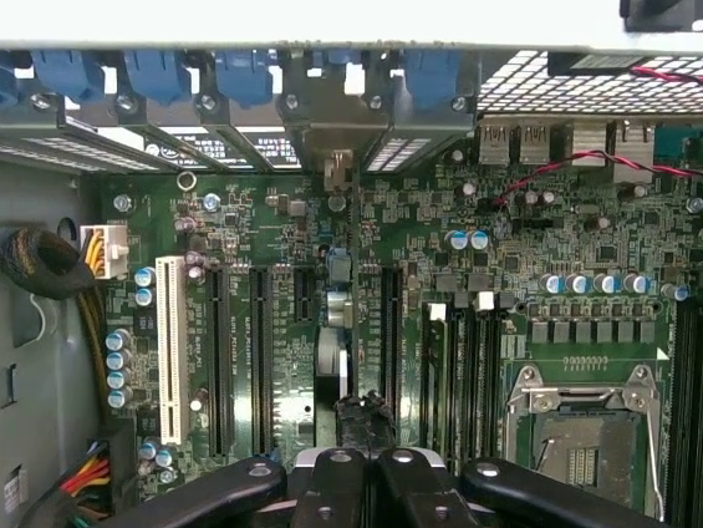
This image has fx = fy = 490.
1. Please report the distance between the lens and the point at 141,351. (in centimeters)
22.9 centimeters
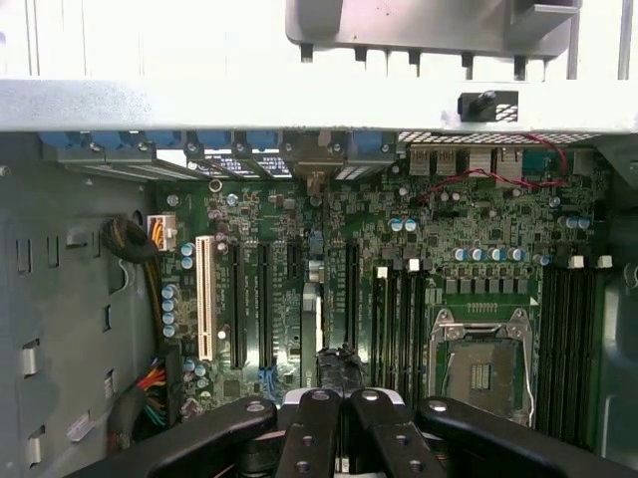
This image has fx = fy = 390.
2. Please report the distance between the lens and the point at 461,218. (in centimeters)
27.8 centimeters
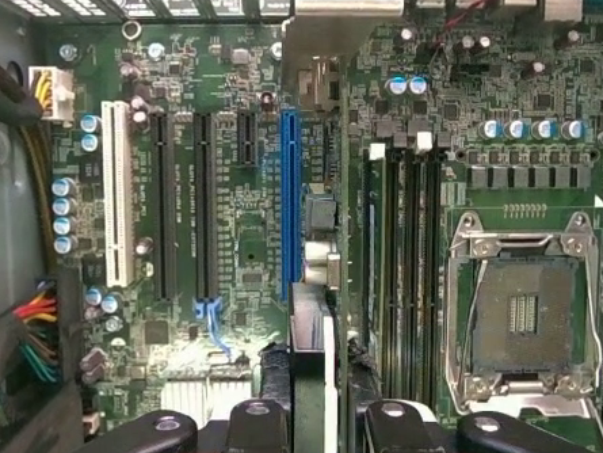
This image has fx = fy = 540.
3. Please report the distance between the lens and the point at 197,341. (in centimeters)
26.5 centimeters
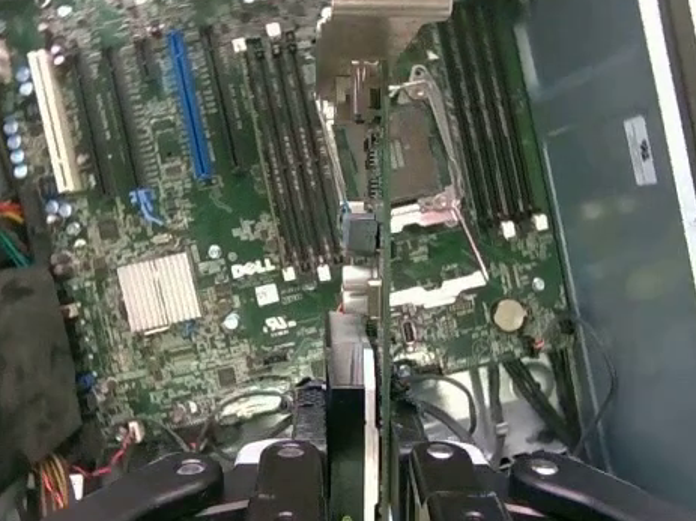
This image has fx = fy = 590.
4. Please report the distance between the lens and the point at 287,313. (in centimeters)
37.2 centimeters
